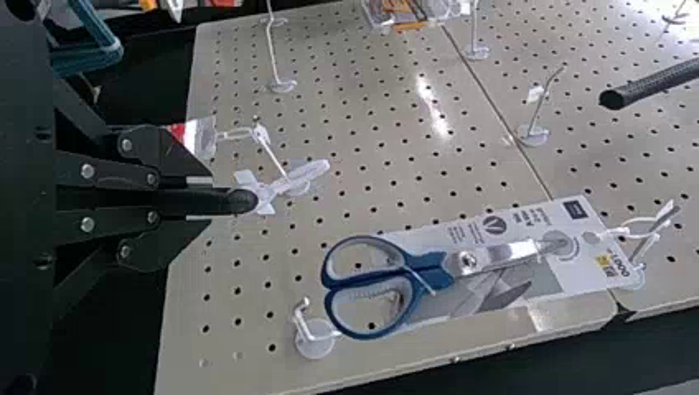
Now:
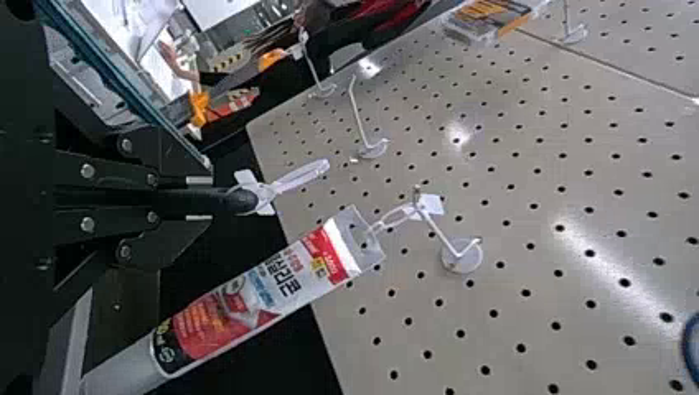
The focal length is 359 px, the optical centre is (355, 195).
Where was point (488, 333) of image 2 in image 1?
[281, 237]
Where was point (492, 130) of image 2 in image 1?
[372, 105]
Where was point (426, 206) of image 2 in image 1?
[260, 134]
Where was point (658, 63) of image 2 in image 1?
[510, 100]
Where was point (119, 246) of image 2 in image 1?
on the gripper
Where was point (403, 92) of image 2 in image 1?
[332, 48]
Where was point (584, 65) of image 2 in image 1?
[467, 80]
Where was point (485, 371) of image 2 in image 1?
[266, 258]
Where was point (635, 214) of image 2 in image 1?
[417, 196]
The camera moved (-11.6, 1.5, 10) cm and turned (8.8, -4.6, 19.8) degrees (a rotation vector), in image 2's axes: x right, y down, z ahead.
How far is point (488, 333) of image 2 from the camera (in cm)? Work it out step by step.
Match in image 1: (281, 237)
Lens distortion: small
With the camera's turn undone = (281, 237) rotated by (-8.8, 4.6, -19.8) degrees = (337, 311)
Parallax in x = 337 − 488 = -151 px
Pixels from centre = 337 − 355 = -18 px
Depth = (focal length × move right − pixels from centre × move ahead) / parallax = (359 × (-11.6) − (-18) × 10) / (-151) = (-4164.4 − (-180)) / (-151) = -3984.4 / (-151) = 26.4 cm
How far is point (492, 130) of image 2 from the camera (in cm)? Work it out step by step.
Match in image 1: (372, 105)
Lens distortion: small
With the camera's turn undone = (372, 105) rotated by (-8.8, 4.6, -19.8) degrees = (378, 155)
Parallax in x = 378 − 492 = -114 px
Pixels from centre = 378 − 355 = 23 px
Depth = (focal length × move right − pixels from centre × move ahead) / parallax = (359 × (-11.6) − 23 × 10) / (-114) = (-4164.4 − 230) / (-114) = -4394.4 / (-114) = 38.5 cm
